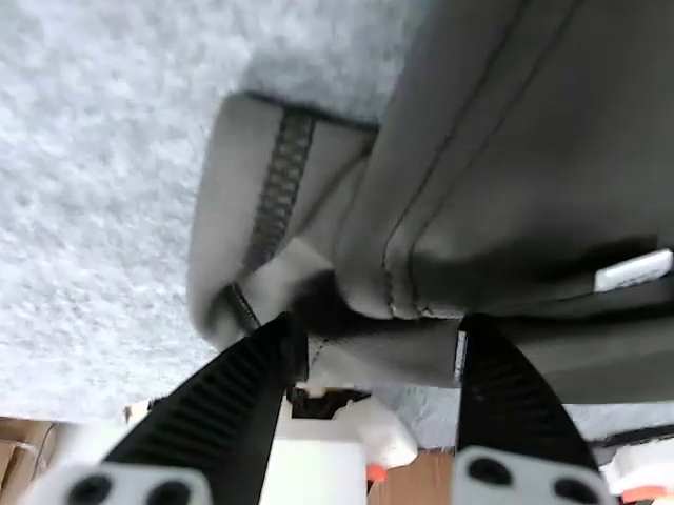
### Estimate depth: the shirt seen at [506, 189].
10.5 centimetres.

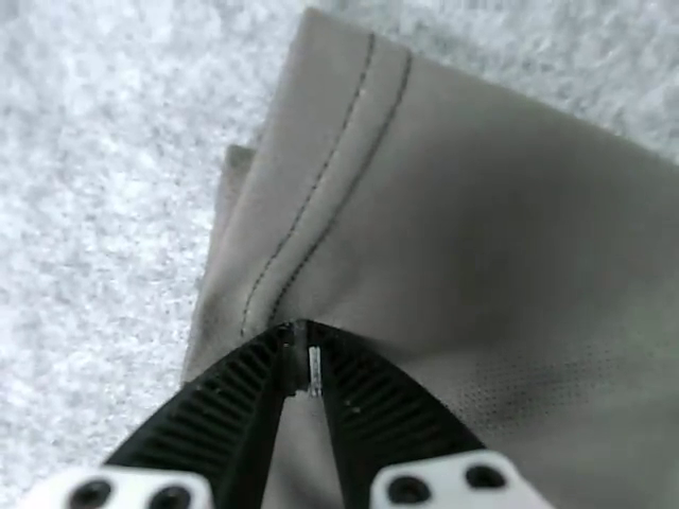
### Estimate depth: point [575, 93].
8.7 centimetres.

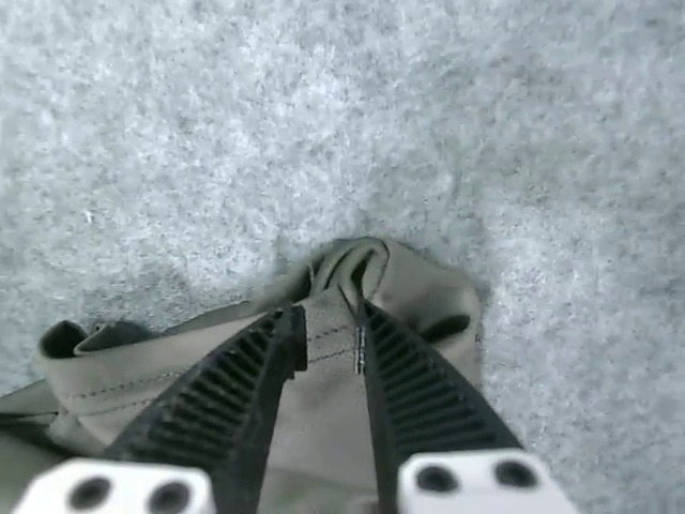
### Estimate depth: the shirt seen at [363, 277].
14.2 centimetres.

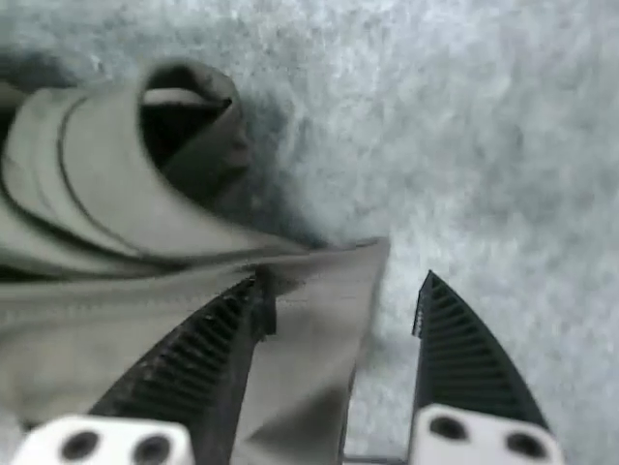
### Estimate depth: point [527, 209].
13.6 centimetres.

